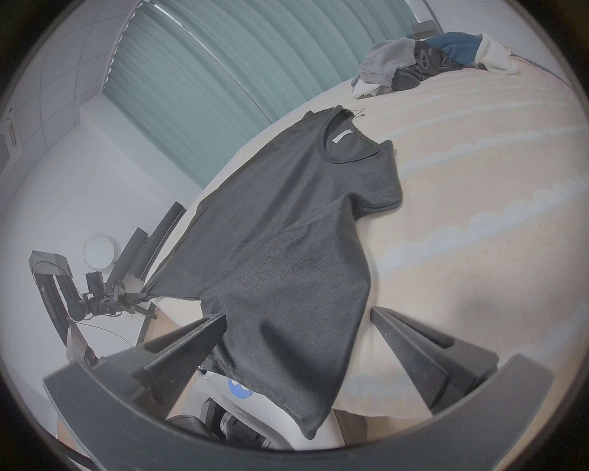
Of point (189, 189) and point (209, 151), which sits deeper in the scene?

point (189, 189)

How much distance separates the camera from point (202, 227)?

around 35.7 cm

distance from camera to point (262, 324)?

around 10.3 cm

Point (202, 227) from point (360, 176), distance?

around 36.4 cm

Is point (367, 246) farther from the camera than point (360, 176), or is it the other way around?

point (360, 176)

